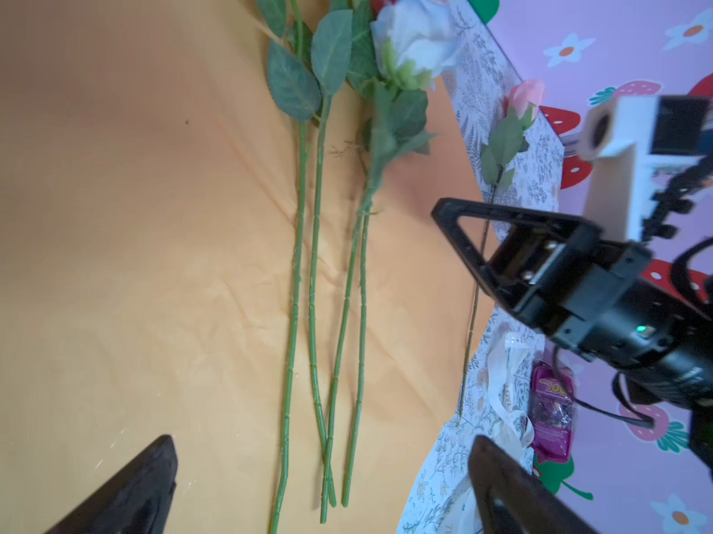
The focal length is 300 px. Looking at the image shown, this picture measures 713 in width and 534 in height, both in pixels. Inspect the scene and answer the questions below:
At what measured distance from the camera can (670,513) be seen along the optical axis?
0.56 meters

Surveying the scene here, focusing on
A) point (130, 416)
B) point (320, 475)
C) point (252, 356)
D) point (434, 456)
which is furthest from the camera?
point (434, 456)

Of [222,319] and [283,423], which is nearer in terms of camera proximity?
[222,319]

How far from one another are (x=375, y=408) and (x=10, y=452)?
27.2cm

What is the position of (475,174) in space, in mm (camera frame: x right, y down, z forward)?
(165, -121, 449)

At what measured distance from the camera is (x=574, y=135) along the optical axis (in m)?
0.72

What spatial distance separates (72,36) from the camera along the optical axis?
0.15 metres

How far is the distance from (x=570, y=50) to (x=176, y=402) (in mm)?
692

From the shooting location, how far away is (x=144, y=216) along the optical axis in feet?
0.55

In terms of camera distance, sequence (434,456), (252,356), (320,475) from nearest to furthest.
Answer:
(252,356)
(320,475)
(434,456)

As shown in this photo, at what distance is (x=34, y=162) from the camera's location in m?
0.14

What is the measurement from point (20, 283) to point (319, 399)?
212mm

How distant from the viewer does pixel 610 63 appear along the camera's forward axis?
54.6 centimetres

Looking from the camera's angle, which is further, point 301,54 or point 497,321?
point 497,321

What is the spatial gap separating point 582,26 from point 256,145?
53.4cm

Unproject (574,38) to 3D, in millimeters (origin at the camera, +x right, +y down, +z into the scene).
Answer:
(323, -322, 502)

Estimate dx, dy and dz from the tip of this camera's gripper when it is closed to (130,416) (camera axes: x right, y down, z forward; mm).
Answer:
(-126, 30, 72)

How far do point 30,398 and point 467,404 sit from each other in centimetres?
47.2

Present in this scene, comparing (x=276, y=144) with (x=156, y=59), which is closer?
(x=156, y=59)

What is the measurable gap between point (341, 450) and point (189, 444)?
0.14 meters

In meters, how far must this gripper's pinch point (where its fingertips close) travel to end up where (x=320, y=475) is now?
0.21

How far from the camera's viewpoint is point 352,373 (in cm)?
28.9

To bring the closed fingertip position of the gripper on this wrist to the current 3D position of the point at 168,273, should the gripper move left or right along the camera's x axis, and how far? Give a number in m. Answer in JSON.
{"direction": "left", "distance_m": 0.109}

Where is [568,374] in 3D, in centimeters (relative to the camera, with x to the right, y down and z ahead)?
(39.0, 19.0, 59.4)

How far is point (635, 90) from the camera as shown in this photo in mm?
596

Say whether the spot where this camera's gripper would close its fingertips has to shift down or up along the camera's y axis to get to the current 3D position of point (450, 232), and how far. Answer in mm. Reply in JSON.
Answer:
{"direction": "up", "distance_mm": 74}

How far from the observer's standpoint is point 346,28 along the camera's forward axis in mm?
233
